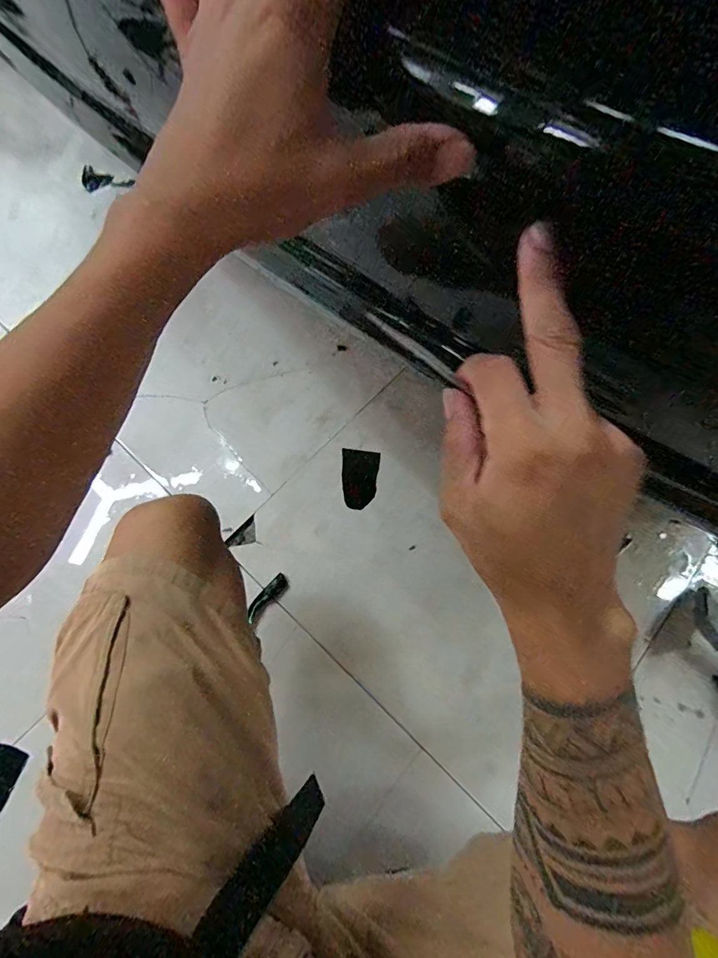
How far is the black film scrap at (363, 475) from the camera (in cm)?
75.0
